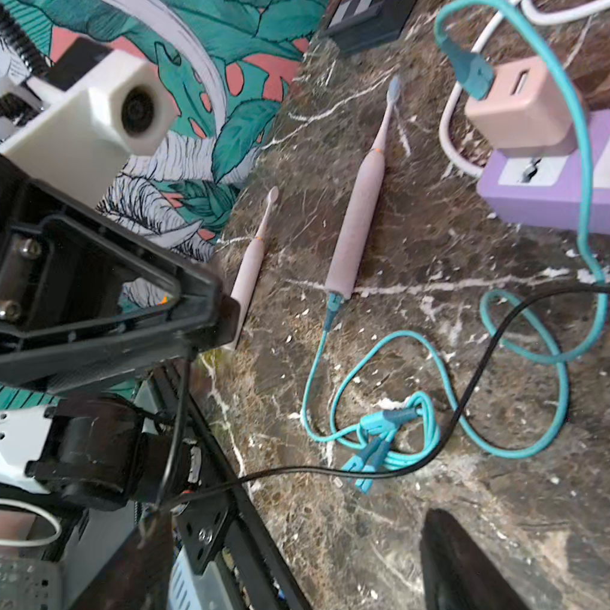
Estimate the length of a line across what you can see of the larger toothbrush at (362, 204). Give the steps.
Actual size ≈ 21.7 cm
Edge pixels: (331, 311), (399, 79)
Apparent size = √((399 − 331)² + (311 − 79)²) = 242 px
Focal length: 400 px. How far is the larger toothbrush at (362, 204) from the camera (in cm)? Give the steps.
Depth = focal length × actual size ÷ apparent size = 400 × 21.7 ÷ 242 = 35.9 cm
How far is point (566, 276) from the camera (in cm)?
21.7
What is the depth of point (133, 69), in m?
0.155
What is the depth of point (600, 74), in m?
0.245
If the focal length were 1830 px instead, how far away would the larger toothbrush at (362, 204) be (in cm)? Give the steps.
Depth = focal length × actual size ÷ apparent size = 1830 × 21.7 ÷ 242 = 164.1 cm
